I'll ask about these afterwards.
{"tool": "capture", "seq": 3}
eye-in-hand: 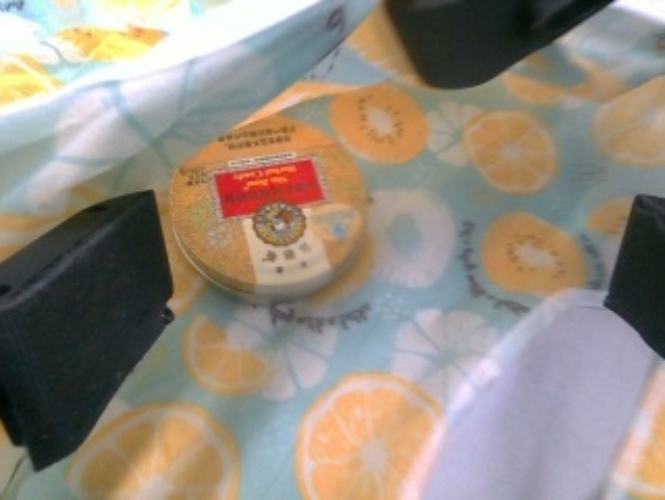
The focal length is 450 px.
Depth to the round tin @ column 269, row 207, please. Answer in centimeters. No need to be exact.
About 16 centimetres.
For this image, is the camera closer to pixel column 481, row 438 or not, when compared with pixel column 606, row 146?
Yes.
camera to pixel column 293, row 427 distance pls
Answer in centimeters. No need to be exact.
It's roughly 15 centimetres from the lens.
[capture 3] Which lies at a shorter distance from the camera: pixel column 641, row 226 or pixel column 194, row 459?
That would be pixel column 641, row 226.
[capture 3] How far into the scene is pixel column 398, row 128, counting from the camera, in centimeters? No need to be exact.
Somewhere near 21 centimetres.
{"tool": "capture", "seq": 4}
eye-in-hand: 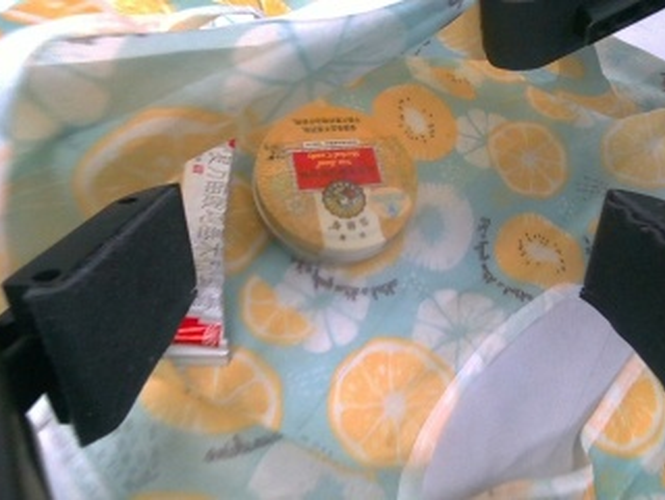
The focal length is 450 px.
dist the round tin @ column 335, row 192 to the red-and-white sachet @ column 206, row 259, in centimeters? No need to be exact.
Just about 6 centimetres.
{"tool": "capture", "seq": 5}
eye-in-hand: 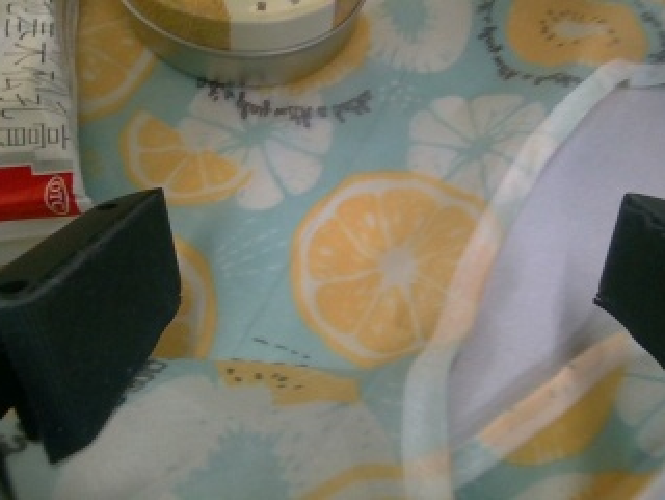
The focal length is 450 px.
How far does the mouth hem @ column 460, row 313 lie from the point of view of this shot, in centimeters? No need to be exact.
Somewhere near 11 centimetres.
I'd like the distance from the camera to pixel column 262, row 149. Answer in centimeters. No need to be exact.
Somewhere near 12 centimetres.
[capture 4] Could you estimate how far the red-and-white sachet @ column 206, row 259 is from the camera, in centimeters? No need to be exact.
About 17 centimetres.
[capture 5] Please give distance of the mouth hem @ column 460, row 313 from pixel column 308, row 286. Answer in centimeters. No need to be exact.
~4 centimetres
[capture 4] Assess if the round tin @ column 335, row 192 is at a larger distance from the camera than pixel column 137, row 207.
Yes.
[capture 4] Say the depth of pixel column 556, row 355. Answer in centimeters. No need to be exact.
Its depth is about 20 centimetres.
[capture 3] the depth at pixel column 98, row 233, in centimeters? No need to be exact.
Depth: 7 centimetres.
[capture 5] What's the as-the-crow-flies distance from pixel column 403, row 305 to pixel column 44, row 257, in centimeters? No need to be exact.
The distance is about 7 centimetres.
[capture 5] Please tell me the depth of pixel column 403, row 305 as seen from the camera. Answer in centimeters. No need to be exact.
It's 11 centimetres away.
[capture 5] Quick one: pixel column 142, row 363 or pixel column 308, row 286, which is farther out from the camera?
That's pixel column 308, row 286.
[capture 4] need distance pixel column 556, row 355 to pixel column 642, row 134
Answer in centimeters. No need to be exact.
They're about 13 centimetres apart.
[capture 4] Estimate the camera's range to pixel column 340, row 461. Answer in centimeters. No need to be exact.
It's roughly 17 centimetres from the lens.
